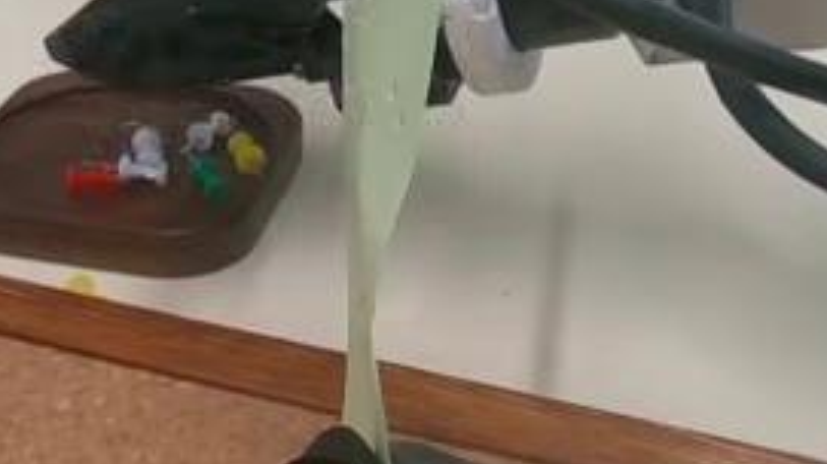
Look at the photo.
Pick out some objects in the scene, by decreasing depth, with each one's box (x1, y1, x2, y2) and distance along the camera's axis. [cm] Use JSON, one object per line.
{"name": "push pin", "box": [128, 125, 168, 171], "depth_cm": 32.8}
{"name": "push pin", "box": [64, 165, 122, 198], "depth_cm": 31.4}

